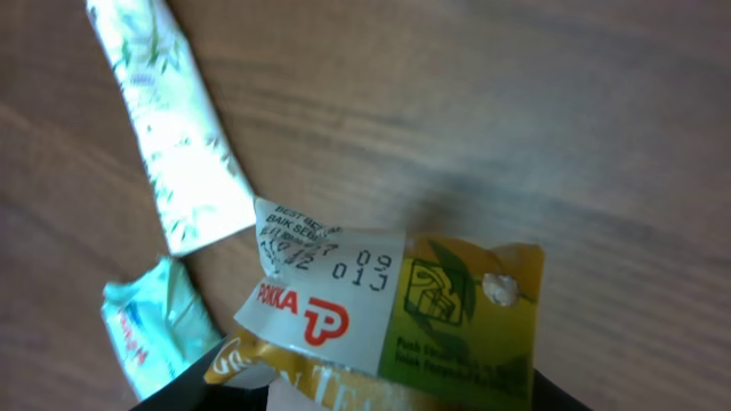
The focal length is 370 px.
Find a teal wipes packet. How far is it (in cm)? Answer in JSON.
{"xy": [163, 335], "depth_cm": 24.2}
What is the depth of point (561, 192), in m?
0.221
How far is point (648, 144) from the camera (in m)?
0.212
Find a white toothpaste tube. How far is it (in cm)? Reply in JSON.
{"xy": [201, 188], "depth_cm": 25.2}
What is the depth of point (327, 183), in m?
0.254
